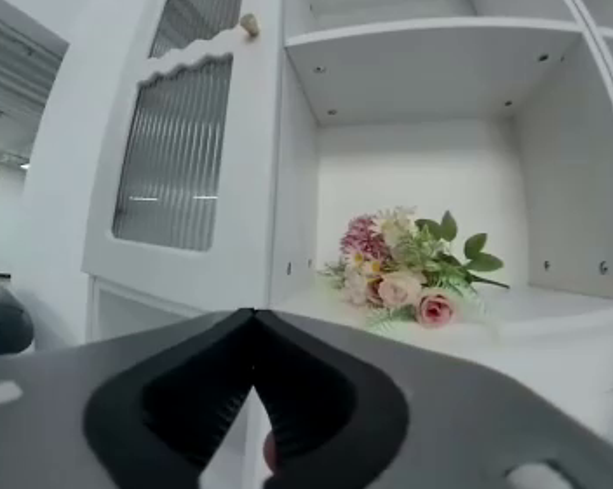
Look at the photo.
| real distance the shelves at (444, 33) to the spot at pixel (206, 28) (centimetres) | 31.3 |
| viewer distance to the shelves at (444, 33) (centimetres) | 23.4 |
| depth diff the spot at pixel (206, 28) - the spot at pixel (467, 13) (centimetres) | -14.7 |
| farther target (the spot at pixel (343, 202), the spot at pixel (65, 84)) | spot at pixel (65, 84) |
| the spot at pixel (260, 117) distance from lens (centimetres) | 24.1 |
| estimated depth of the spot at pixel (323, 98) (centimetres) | 38.1 |
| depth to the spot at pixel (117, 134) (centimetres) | 30.0 |
